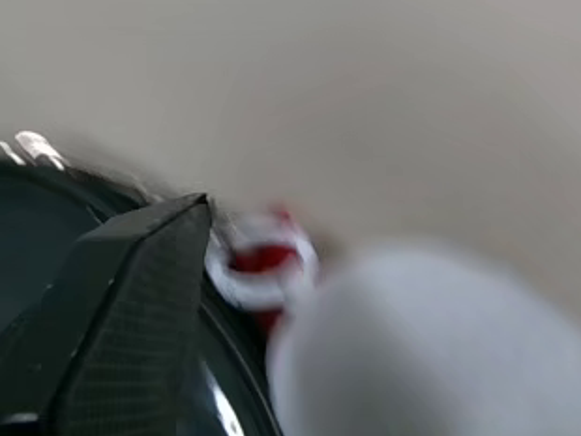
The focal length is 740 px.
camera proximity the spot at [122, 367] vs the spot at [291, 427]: The spot at [122, 367]
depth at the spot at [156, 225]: 0.09 metres
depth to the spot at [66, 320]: 0.07 metres
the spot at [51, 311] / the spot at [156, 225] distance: 0.02 metres
